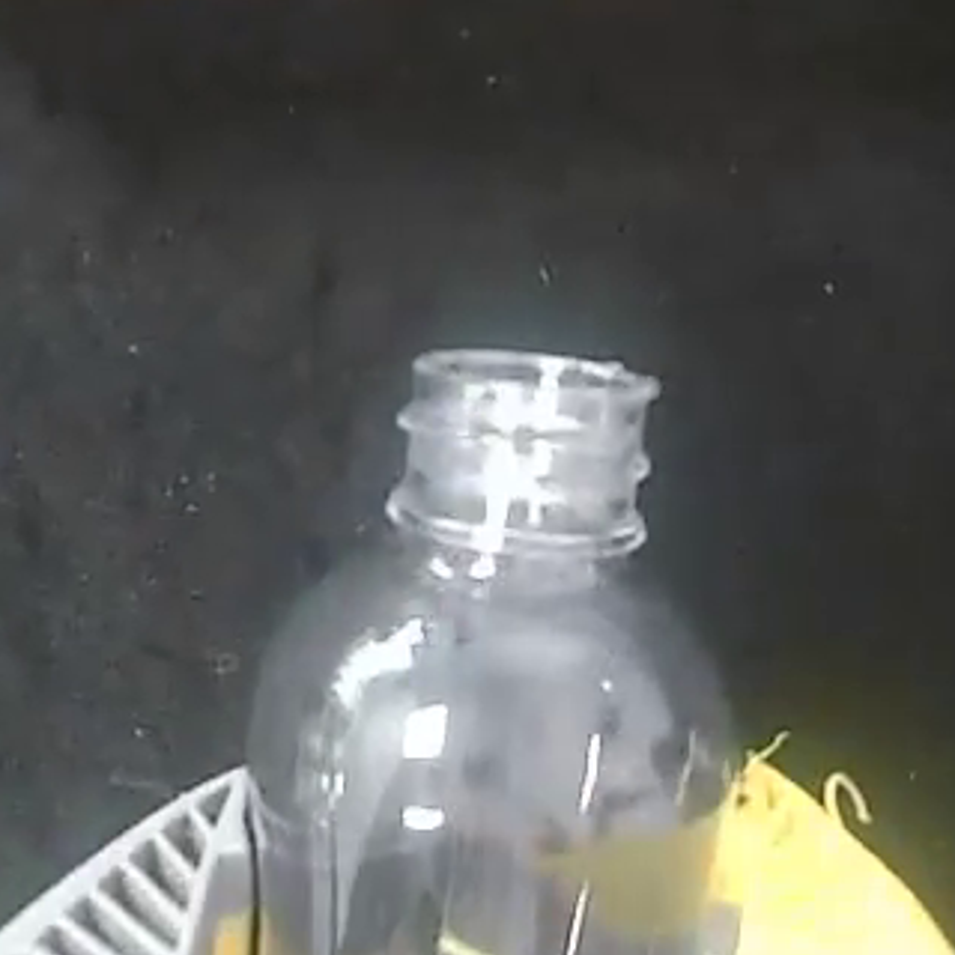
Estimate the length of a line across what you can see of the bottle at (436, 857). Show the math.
Actual size ≈ 3.8 cm
Opposite edges: (256, 846), (709, 876)
Apparent size = √((709 - 256)² + (876 - 846)²) = 454 px
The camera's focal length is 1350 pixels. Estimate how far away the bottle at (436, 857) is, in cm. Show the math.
Distance = focal length · actual size / apparent size = 1350 · 3.8 / 454 = 11.3 cm
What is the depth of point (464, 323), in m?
0.17
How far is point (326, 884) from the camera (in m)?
0.11
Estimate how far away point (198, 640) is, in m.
0.18
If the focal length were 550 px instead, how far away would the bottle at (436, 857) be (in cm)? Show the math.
Distance = focal length · actual size / apparent size = 550 · 3.8 / 454 = 4.6 cm
